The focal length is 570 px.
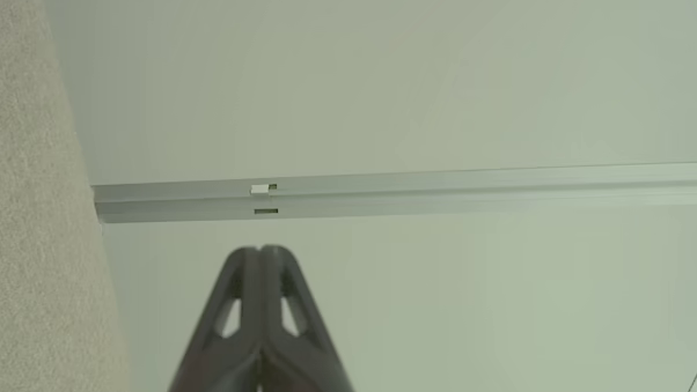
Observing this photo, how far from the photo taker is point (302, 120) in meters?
0.71

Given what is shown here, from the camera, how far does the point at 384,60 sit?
0.69 meters

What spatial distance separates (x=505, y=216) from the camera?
801 mm

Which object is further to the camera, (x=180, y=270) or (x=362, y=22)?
(x=180, y=270)

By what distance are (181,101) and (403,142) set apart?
28.4cm

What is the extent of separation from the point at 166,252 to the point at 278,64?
31.7cm

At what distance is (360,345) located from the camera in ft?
2.96

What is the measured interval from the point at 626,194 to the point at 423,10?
0.36m

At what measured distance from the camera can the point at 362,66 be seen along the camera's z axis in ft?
2.26

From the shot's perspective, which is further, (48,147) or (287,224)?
(287,224)

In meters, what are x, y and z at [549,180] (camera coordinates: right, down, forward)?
(0.251, -0.018, 0.774)

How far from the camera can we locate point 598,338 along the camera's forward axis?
3.044 ft

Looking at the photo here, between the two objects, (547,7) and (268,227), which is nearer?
(547,7)

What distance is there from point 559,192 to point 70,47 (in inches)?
24.92

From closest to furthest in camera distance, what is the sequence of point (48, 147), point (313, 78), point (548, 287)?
1. point (48, 147)
2. point (313, 78)
3. point (548, 287)

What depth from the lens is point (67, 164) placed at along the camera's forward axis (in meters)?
0.34

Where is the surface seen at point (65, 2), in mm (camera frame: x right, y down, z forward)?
(-313, -219, 596)

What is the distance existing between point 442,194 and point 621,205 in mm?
228

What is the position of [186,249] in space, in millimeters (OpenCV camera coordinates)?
(-229, 75, 783)

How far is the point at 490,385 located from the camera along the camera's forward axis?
0.97 meters

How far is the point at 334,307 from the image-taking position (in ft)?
2.81

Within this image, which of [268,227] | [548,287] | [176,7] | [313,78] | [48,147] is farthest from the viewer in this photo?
[548,287]

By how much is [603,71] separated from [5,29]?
645 millimetres
